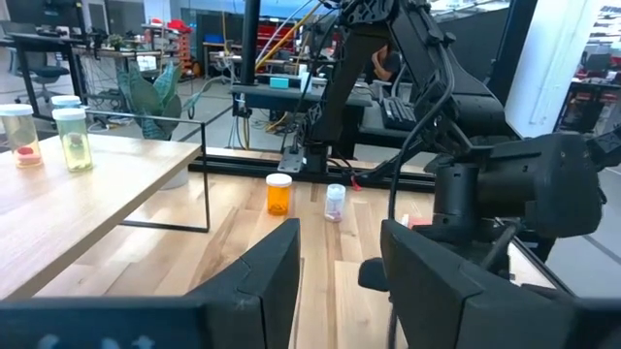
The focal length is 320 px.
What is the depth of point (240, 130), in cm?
121.4
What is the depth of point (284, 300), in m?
0.077
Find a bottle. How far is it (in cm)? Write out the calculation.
Location: (335, 193)
Endpoints: (333, 221), (336, 185)
Apparent size = sqrt((336 - 333)^2 + (221 - 185)^2) = 36 px
Real size ≈ 6.6 cm
Distance from the camera = focal length * real size / apparent size = 320 * 6.6 / 36 = 58.7 cm
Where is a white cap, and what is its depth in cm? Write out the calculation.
Location: (278, 179)
Endpoints: (266, 180), (291, 180)
Apparent size = 291 - 266 = 25 px
Real size ≈ 4.4 cm
Distance from the camera = focal length * real size / apparent size = 320 * 4.4 / 25 = 56.3 cm
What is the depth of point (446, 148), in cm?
28.8
